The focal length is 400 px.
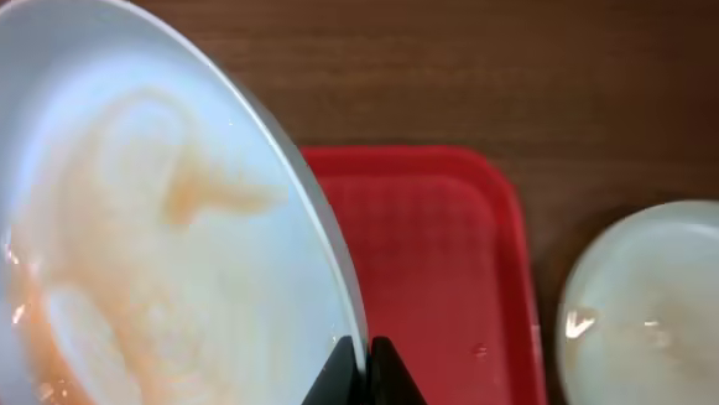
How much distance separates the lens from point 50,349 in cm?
14.3

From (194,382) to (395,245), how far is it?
161 millimetres

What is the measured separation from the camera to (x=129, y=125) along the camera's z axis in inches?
4.69

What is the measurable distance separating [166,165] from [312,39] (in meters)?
0.216

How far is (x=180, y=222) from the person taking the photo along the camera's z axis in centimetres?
11.7

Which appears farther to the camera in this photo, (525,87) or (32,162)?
(525,87)

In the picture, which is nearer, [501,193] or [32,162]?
[32,162]

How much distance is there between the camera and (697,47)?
32.2cm

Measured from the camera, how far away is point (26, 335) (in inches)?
5.76

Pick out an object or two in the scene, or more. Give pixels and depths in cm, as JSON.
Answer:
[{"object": "sauce-streaked plate", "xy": [146, 235], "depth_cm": 12.3}]

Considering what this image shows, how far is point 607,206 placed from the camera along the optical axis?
0.923 ft

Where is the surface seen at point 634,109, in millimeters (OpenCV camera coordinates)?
(210, -71, 303)

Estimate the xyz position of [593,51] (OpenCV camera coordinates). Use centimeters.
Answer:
(18.5, -11.9, 31.4)

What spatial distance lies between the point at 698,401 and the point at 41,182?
364 mm

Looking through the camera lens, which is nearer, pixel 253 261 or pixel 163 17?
pixel 253 261

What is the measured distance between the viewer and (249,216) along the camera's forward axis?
105mm

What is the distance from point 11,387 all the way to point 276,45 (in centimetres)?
24.6

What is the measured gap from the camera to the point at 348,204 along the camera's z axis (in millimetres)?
266
